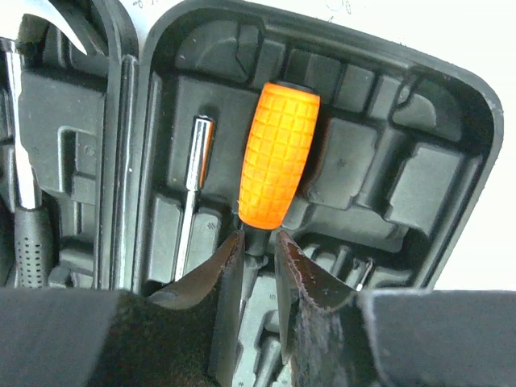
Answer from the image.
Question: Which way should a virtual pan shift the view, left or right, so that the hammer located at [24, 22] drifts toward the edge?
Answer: Right.

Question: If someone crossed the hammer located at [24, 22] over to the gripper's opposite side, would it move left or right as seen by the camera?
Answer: Right.

